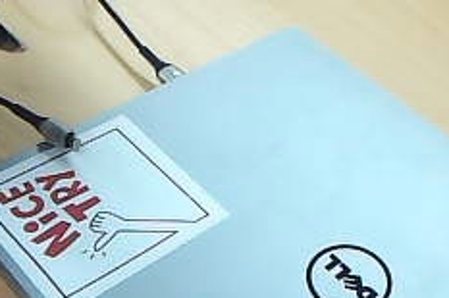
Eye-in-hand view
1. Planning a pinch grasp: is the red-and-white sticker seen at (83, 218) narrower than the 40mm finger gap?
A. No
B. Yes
A
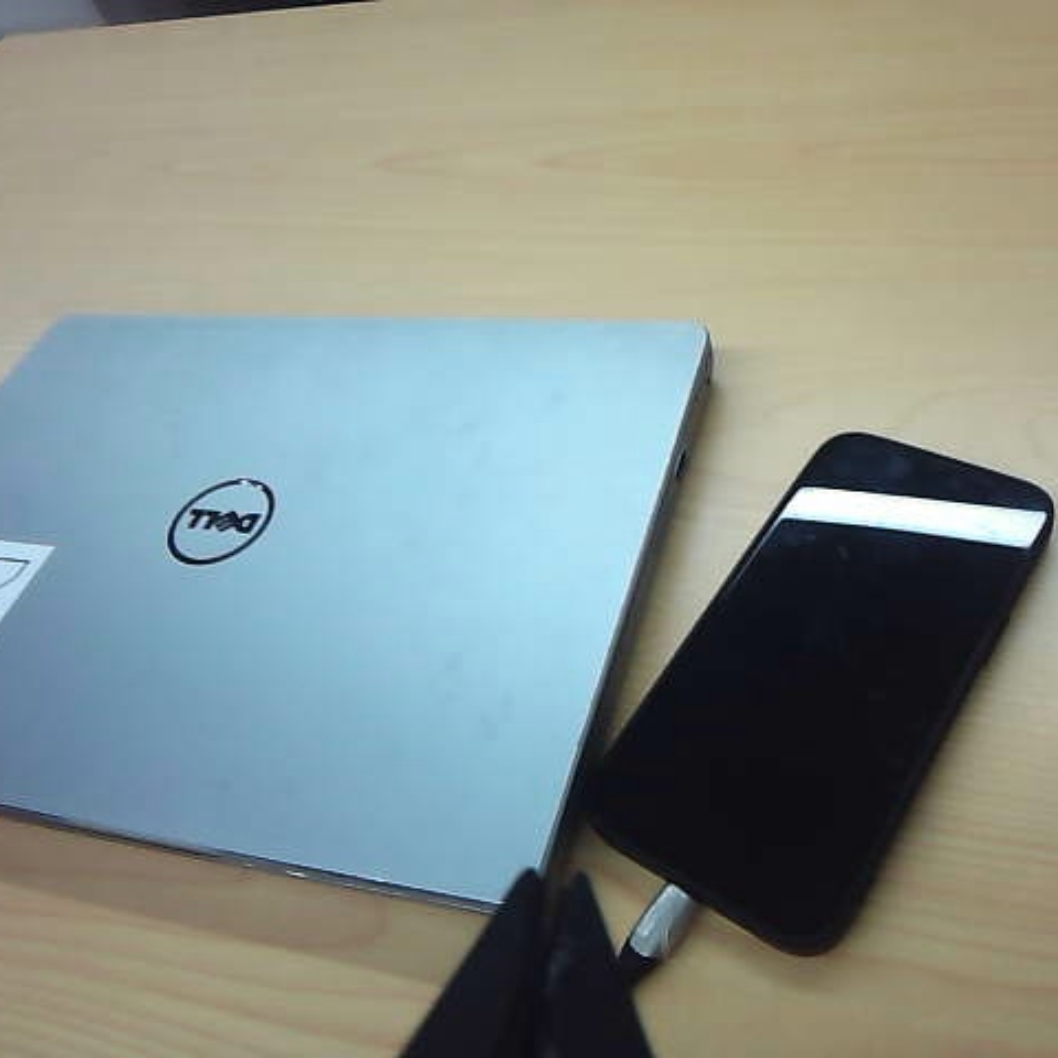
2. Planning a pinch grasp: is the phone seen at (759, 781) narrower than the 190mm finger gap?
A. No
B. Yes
B
